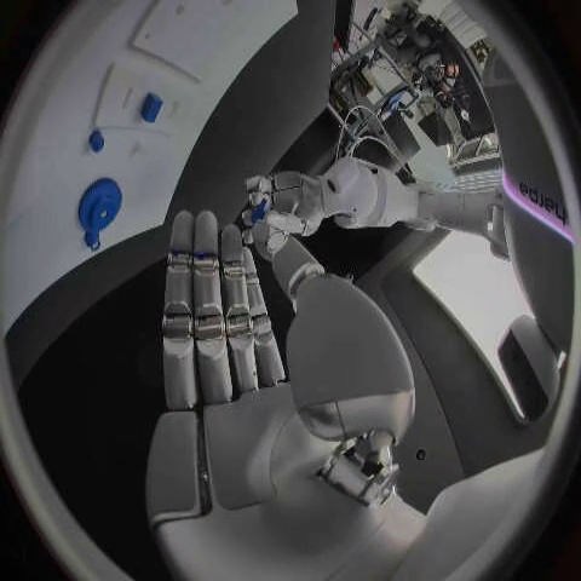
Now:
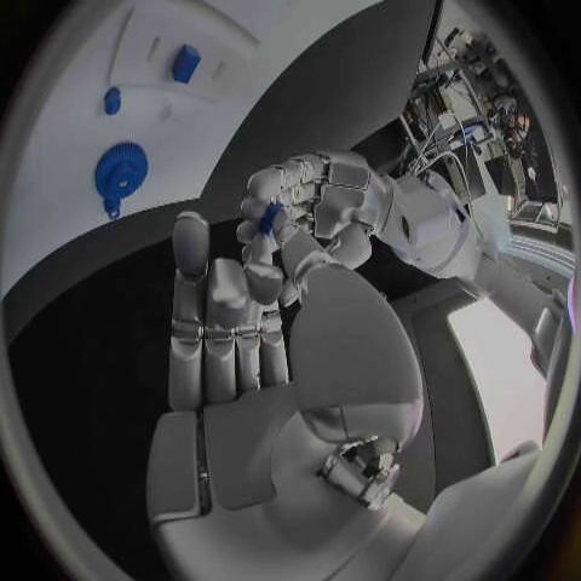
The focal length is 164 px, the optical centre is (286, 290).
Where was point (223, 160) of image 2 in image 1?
[180, 183]
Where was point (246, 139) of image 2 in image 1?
[197, 161]
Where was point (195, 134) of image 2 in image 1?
[158, 164]
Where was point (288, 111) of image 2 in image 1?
[229, 130]
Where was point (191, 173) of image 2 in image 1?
[156, 200]
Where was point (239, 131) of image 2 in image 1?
[191, 155]
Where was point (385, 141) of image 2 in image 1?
[320, 133]
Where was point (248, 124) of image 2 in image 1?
[198, 147]
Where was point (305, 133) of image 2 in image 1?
[245, 145]
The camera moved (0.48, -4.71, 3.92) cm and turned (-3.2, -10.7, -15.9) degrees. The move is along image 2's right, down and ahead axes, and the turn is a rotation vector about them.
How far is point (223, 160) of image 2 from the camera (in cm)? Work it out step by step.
Match in image 1: (180, 183)
Lens distortion: too large to triangulate
Depth by eye ≈ 22.4 cm
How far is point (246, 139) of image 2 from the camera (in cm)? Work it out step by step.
Match in image 1: (197, 161)
Lens distortion: too large to triangulate
Depth by eye ≈ 21.3 cm
